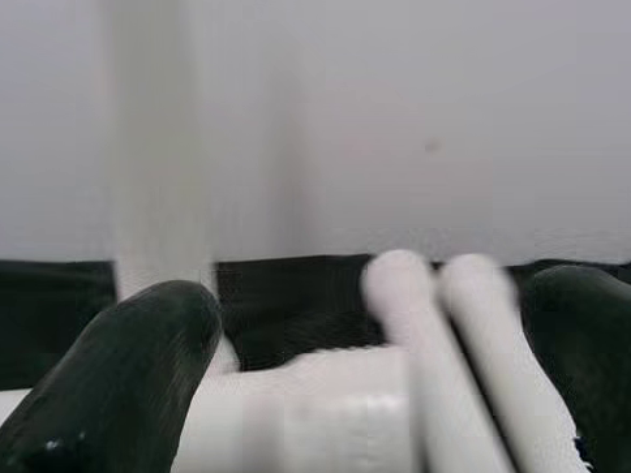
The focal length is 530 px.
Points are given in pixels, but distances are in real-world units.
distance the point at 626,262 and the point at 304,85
approximately 31.2 cm
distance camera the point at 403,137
approximately 41.9 cm
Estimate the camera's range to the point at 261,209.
approximately 42.9 cm
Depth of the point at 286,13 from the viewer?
approximately 38.6 cm
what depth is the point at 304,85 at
approximately 40.4 cm
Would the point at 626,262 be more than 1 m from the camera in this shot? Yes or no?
no
